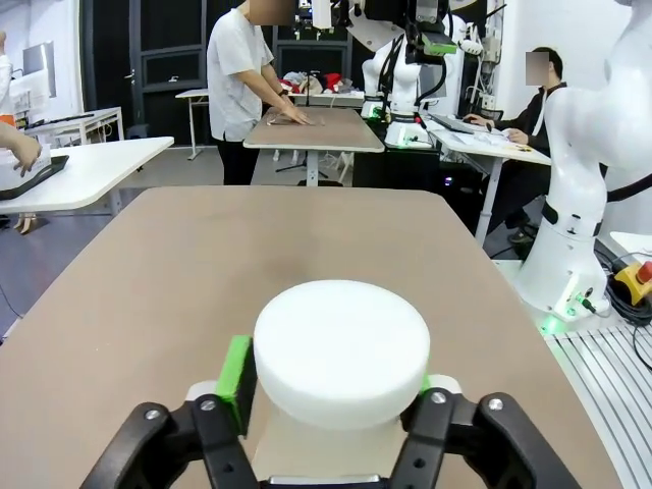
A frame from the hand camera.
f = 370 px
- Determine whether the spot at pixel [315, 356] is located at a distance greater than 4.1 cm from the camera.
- yes
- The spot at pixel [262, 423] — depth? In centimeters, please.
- Along the camera's viewing axis, the spot at pixel [262, 423] is 25.8 cm out.
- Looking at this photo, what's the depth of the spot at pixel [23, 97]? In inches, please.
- The range from the camera to the spot at pixel [23, 97] is 93.7 in.
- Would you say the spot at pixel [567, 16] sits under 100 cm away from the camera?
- no
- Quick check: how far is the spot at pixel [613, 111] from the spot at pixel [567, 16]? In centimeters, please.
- Between the spot at pixel [613, 111] and the spot at pixel [567, 16], the distance is 343.0 cm.
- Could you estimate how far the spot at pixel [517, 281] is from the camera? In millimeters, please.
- From the viewpoint of this photo, the spot at pixel [517, 281] is 635 mm away.
